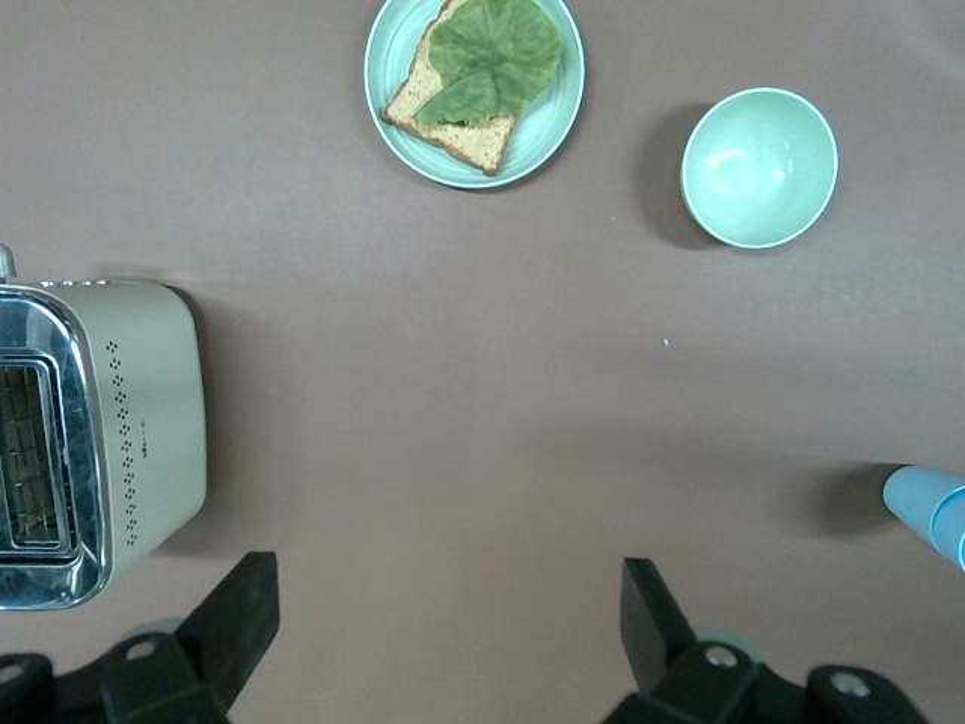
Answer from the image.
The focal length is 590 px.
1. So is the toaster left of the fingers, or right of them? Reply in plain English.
For alignment with the toaster, the direction of travel is left.
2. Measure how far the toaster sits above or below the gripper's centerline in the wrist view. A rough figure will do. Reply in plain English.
The TCP, moving up or down in the tool frame to center on the toaster, needs to go 0.02m up.
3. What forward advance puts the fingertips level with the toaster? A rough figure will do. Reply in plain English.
The gripper's remaining advance to be level with the toaster is 0.27m.
